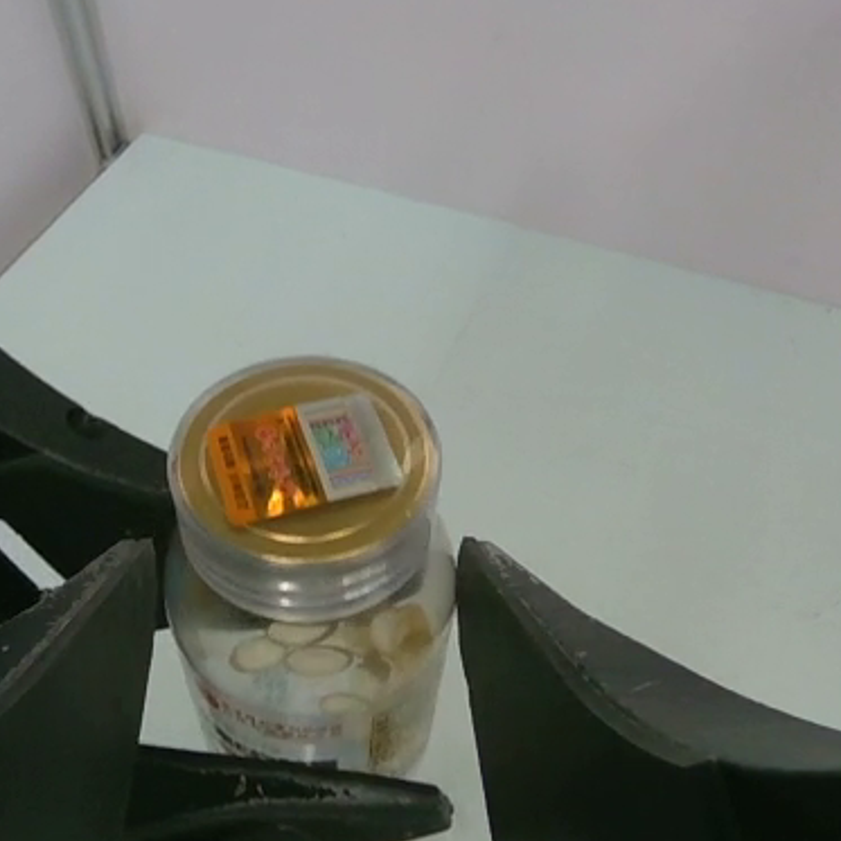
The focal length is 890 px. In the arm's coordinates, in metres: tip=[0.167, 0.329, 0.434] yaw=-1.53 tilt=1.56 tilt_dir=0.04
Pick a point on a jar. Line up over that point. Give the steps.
Jar: at (310, 614)
Spot straight below the gripper: (300, 560)
Offset right in the picture ≈ 0.001 m
Offset up in the picture ≈ -0.013 m
Picture right, in the arm's axes = (cos(yaw), sin(yaw)) = (cos(-1.53), sin(-1.53)) = (0.041, -0.999)
Picture up, in the arm's axes = (-sin(yaw), cos(yaw)) = (0.999, 0.041)
Move = offset right * picture right + offset up * picture up = 0.001 * (0.041, -0.999) + (-0.013) * (0.999, 0.041) = (-0.013, -0.002) m
New position = tip + move = (0.167, 0.329) + (-0.013, -0.002) = (0.154, 0.327) m
Distance to move = sqrt((-0.013)^2 + (-0.002)^2) = 0.013 m
Lined up before moving (within 0.02 m)? 0.013 < 0.02, so yes
